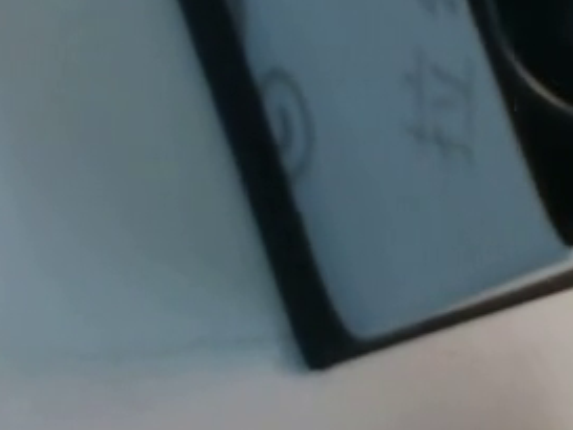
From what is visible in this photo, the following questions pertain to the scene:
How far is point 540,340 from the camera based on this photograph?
0.129 meters

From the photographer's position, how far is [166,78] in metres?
0.121

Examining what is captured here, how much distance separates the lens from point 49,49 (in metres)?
0.117

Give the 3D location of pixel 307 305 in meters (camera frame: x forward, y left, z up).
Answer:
(0.118, -0.002, -0.008)

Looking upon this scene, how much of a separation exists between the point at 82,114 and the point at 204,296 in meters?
0.020

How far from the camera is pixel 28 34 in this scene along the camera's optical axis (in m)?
0.117

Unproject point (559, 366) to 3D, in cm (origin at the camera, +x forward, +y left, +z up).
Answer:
(12.9, -2.8, -1.6)

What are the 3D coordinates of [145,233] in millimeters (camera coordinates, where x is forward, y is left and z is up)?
(115, 13, -2)

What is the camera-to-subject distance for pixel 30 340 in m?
0.108

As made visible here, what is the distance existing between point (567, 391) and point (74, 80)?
0.058m

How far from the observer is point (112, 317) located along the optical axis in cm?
11.2

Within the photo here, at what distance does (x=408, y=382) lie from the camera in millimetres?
121

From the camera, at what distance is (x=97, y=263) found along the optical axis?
0.370ft

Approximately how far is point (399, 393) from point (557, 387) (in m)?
0.019

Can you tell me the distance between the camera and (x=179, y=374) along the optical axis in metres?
0.112

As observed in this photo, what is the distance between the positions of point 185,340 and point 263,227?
14mm
